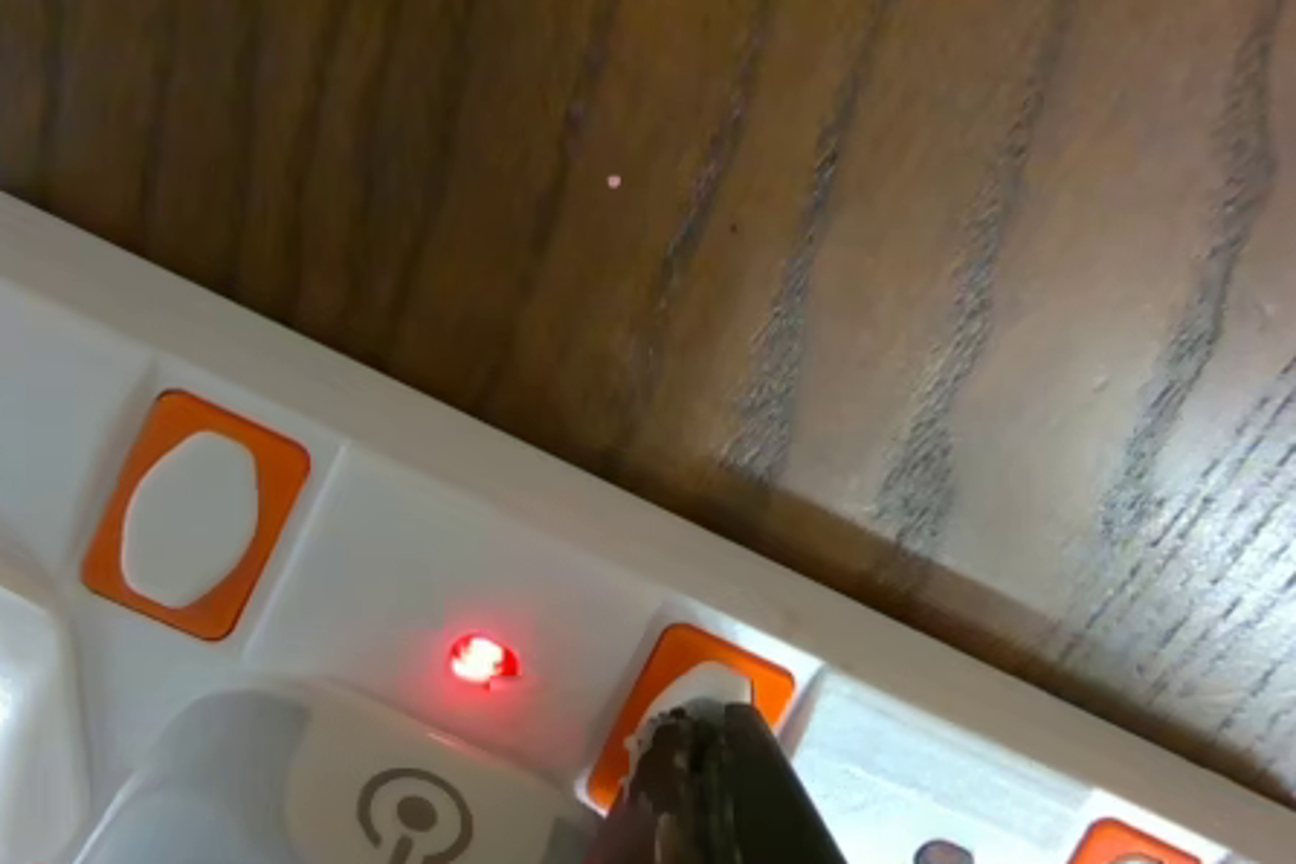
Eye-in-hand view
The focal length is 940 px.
| the orange switch at (216, 471) grasp width | 15 mm |
| the red light at (485, 662) z-depth | 94 mm |
| the orange switch at (216, 471) camera depth | 89 mm |
